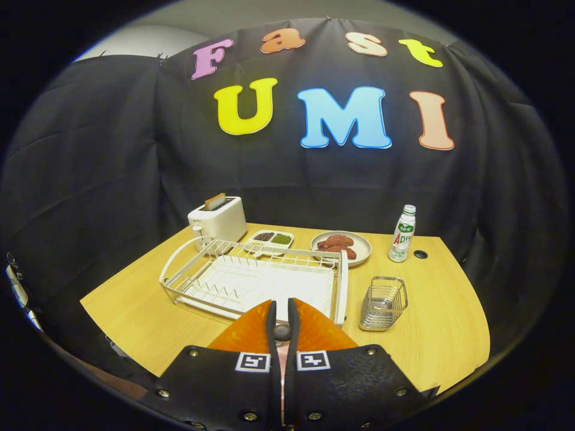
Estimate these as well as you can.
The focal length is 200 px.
- camera to the white dish rack seen at x=254, y=278 distance pls
A rough figure will do.
- roughly 49cm
- Does the point at x=186, y=109 sit beyond the 140cm mark from the camera? (Y/N)
- N
- Depth estimate for the point at x=130, y=170, please. A rough figure will do.
- roughly 72cm
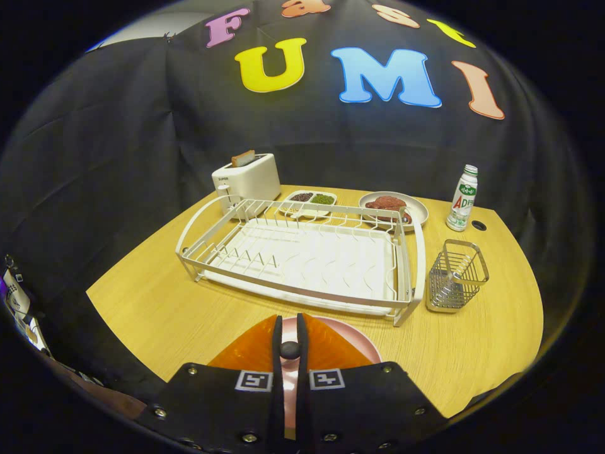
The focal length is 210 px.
- camera to the small bottle seen at x=463, y=198 distance pls
A rough figure will do.
- roughly 39cm
- Does the point at x=137, y=248 sit beyond the 22cm mark from the camera? (Y/N)
- Y
- Depth estimate for the point at x=460, y=215, please. A rough figure will do.
- roughly 42cm
